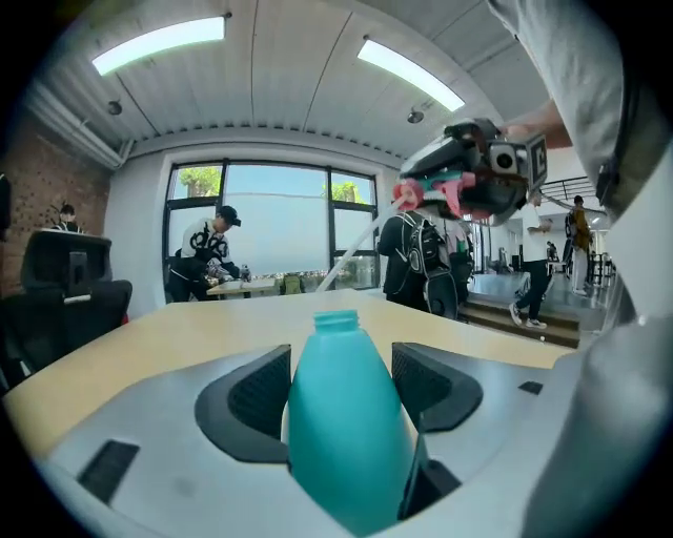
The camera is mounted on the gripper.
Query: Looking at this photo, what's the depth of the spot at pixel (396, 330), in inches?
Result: About 14.9 inches
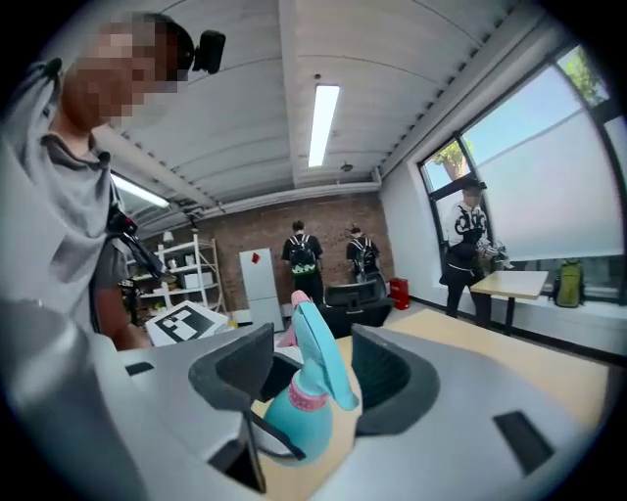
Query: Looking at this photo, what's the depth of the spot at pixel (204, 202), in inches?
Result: About 100.7 inches
